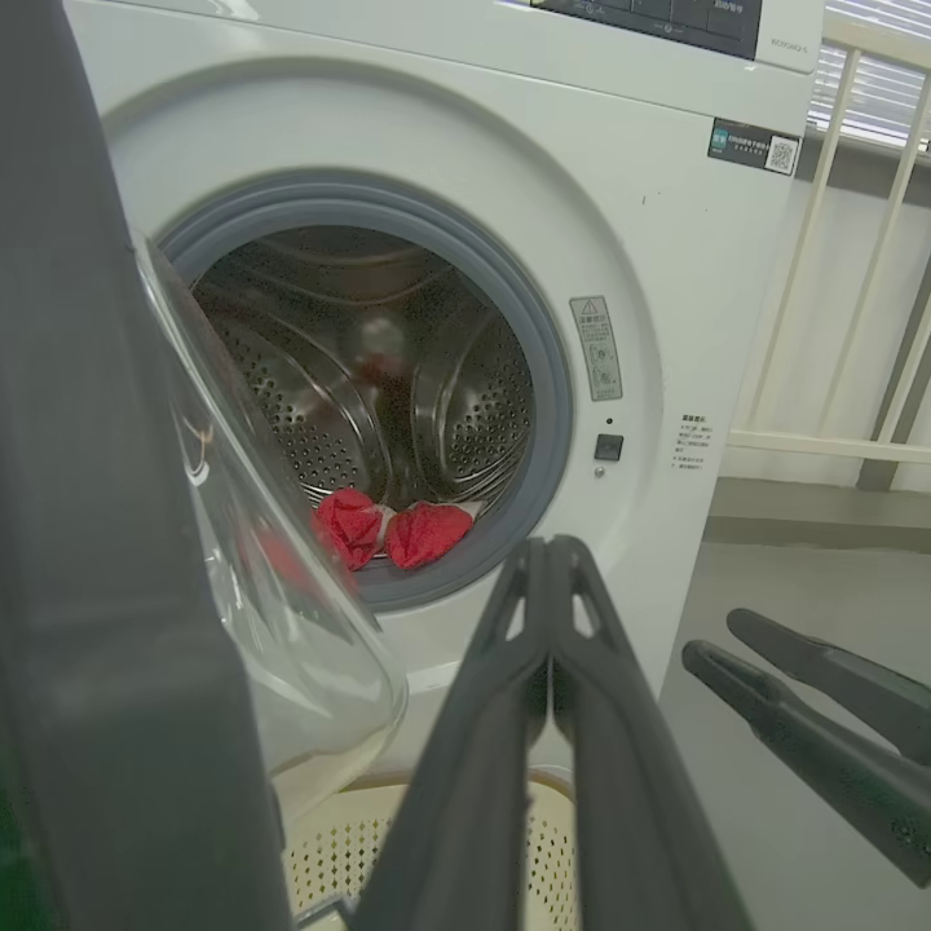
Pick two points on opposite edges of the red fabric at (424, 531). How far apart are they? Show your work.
Real span: about 7.3 cm
Edge pixels: (389, 555), (459, 508)
Apparent span = sqrt((459 - 389)^2 + (555 - 508)^2) = 84 px
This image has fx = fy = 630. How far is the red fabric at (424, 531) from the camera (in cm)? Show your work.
Depth = focal length * real span / apparent span = 630 * 7.3 / 84 = 54.8 cm
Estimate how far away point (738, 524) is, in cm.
139.5
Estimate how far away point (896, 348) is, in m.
1.53
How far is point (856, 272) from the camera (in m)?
1.42
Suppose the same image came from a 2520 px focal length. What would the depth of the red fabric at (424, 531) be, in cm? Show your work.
Depth = focal length * real span / apparent span = 2520 * 7.3 / 84 = 219.0 cm
